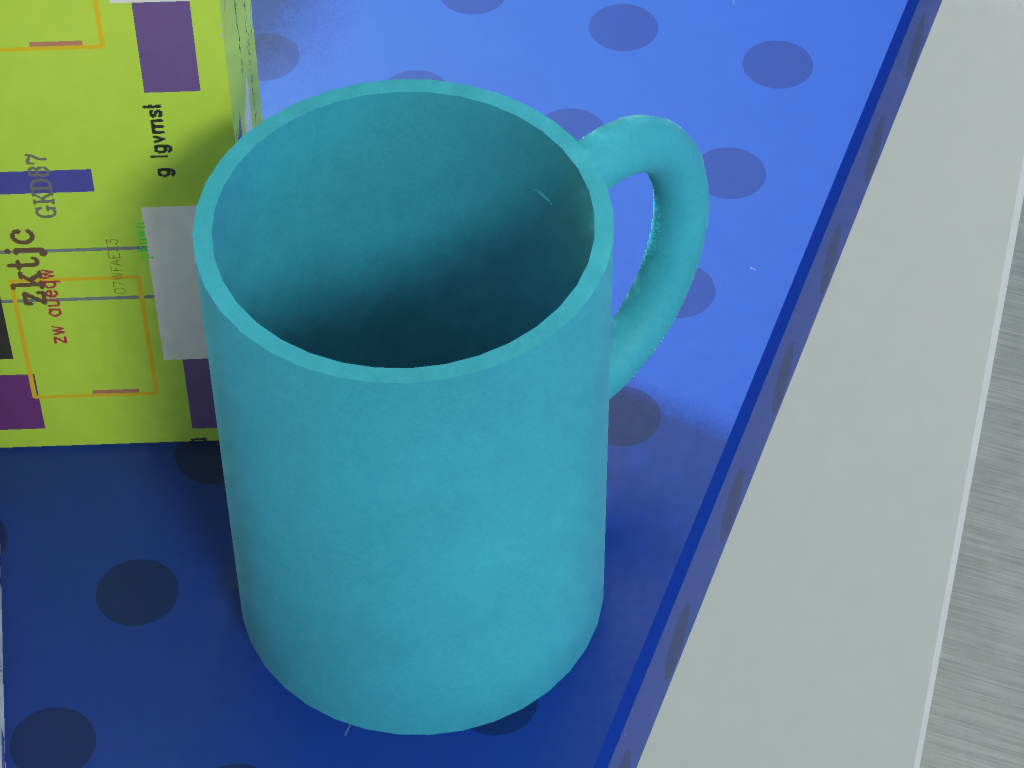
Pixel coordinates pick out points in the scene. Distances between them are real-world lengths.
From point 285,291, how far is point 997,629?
1029 mm

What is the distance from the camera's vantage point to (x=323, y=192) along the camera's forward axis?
1.585 feet

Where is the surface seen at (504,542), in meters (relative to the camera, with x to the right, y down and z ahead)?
(-0.001, 0.026, 0.466)

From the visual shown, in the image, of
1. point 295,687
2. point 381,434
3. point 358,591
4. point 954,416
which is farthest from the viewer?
point 954,416

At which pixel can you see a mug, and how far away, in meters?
[434,476], 0.447 meters

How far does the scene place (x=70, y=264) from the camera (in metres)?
0.506

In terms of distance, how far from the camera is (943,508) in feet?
3.316

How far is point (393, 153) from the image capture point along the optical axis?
1.580 ft

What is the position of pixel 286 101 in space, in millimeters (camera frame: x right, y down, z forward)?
(-48, -60, 606)

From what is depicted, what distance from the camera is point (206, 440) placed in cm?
54.4

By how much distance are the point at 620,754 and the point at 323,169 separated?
117mm

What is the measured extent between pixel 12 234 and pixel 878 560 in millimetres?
596

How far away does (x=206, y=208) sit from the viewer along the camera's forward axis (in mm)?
454

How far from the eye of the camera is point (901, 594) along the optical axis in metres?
1.055

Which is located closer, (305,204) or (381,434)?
(381,434)

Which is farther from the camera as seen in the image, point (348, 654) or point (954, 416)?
point (954, 416)

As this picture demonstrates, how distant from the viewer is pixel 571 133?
0.599 meters

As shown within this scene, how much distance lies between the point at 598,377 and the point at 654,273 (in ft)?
0.200
